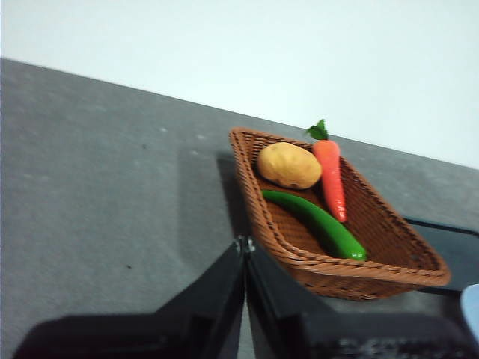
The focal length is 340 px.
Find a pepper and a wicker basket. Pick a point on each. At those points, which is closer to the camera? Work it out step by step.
Pepper: pixel (338, 241), depth ~ 35.8 cm
Wicker basket: pixel (378, 277), depth ~ 28.7 cm
Compare the depths: 28.7 < 35.8
Closer: wicker basket
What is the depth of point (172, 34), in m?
0.665
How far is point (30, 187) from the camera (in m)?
0.337
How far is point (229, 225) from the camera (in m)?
0.388
